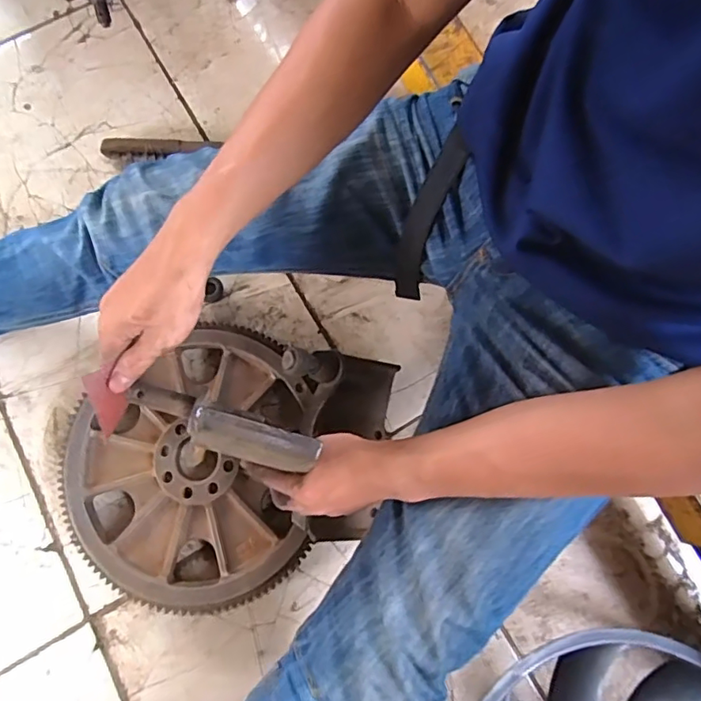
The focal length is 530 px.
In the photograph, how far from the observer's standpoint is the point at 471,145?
1.359 feet

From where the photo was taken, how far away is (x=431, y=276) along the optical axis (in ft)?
1.626

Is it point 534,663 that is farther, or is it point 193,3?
point 193,3

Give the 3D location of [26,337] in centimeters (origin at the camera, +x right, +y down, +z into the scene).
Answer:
(-43.3, -1.8, 68.8)

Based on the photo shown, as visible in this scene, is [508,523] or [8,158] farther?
[8,158]

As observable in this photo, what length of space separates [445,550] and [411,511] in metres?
0.040

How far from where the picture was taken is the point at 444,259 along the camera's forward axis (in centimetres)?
46.4

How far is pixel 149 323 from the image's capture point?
0.372 metres

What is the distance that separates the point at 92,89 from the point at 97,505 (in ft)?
1.963

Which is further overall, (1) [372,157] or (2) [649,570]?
(2) [649,570]

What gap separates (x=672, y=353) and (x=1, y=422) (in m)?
0.730

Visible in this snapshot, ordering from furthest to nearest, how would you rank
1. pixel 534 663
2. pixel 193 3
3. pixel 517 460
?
pixel 193 3 > pixel 534 663 > pixel 517 460

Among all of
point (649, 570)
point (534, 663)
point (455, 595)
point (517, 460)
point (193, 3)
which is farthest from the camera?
point (193, 3)

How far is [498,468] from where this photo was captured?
0.406 metres

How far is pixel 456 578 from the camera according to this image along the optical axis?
17.31 inches

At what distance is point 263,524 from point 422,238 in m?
0.376

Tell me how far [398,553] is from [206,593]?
25.7cm

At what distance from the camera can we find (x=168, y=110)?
0.758 m

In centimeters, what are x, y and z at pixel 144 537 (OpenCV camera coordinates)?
(-23.4, 20.9, 61.3)

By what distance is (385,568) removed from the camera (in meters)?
0.467

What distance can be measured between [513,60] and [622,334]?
0.214 m

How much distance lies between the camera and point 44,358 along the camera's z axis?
0.689 m

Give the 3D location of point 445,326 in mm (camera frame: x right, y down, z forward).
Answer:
(124, -35, 715)
